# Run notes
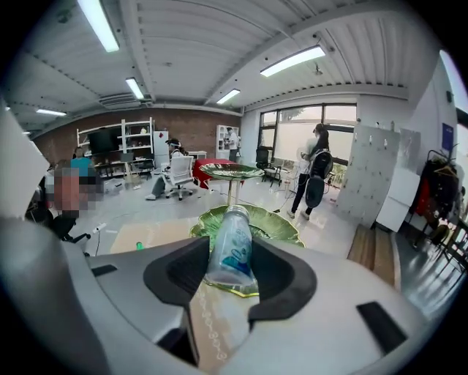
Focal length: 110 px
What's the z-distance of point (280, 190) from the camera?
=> approximately 9 feet
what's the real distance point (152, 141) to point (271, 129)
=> approximately 15 feet
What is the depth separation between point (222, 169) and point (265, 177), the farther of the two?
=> approximately 12 feet
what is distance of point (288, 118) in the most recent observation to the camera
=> approximately 11 feet
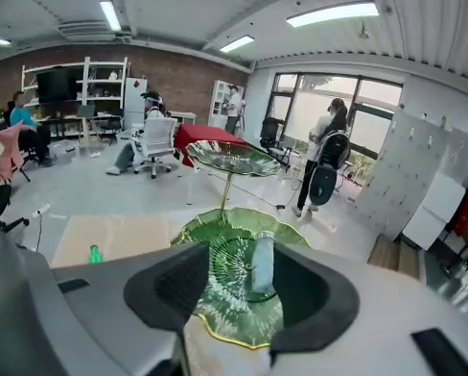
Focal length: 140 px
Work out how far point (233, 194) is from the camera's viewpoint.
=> approximately 7 feet
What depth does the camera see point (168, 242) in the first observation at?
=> approximately 1 foot
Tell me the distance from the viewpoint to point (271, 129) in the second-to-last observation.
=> approximately 13 feet
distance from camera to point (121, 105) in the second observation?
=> approximately 9 feet
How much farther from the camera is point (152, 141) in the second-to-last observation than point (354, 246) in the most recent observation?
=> 6 feet
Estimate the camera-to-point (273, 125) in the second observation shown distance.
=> approximately 12 feet
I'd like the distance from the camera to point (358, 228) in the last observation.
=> approximately 6 feet
